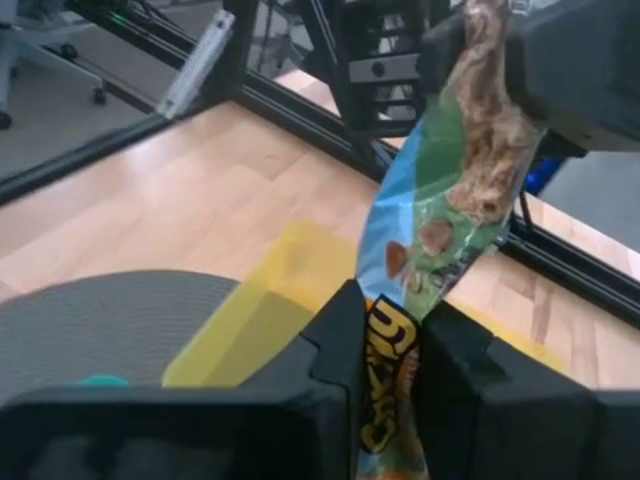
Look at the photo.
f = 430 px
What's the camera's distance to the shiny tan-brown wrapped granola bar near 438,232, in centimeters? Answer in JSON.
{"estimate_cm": 8}
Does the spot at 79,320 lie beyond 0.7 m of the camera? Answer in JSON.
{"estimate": false}
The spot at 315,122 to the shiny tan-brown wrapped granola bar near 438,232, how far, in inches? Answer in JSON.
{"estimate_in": 21}
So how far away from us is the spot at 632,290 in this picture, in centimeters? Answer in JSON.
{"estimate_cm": 53}
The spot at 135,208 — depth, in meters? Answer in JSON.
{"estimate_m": 0.41}
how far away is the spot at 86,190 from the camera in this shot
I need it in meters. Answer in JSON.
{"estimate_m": 0.41}
